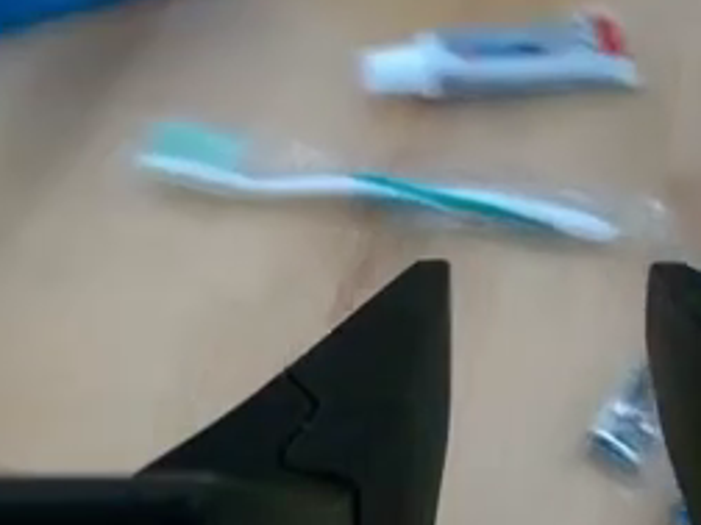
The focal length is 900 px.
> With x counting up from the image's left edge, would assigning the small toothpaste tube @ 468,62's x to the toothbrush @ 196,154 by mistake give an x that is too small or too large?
too large
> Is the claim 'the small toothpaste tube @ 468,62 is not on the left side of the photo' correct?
yes
